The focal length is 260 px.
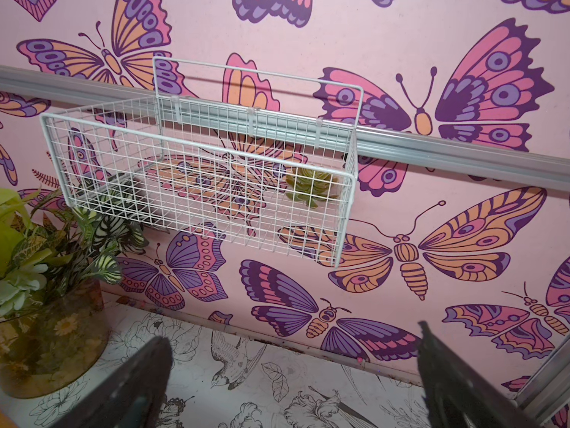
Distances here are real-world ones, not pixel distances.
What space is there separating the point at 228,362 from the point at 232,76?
0.451 meters

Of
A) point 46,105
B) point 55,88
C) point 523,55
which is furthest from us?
point 46,105

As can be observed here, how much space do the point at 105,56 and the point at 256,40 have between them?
0.755 ft

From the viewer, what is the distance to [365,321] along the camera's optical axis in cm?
49.1

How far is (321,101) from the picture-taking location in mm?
343

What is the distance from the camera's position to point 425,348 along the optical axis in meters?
0.092

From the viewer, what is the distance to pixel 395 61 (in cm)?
30.4

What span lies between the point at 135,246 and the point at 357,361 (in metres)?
0.461

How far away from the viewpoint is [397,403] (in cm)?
45.1

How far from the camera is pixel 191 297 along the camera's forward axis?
1.819ft

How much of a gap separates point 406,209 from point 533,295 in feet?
0.815

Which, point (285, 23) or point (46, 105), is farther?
point (46, 105)

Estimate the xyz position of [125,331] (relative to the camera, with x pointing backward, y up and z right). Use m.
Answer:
(-0.509, -0.209, -0.305)

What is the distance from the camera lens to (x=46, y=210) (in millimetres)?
434

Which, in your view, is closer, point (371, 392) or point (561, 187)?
point (561, 187)

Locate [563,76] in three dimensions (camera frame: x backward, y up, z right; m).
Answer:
(-0.275, 0.145, 0.316)

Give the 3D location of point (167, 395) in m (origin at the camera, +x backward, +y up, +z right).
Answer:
(-0.428, -0.272, -0.188)

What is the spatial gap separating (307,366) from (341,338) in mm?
86

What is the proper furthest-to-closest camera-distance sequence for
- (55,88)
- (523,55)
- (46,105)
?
1. (46,105)
2. (55,88)
3. (523,55)

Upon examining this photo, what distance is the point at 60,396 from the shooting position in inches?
16.30

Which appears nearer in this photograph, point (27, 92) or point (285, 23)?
point (285, 23)

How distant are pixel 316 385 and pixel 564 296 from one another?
1.379 ft

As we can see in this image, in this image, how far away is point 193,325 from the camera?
21.10 inches
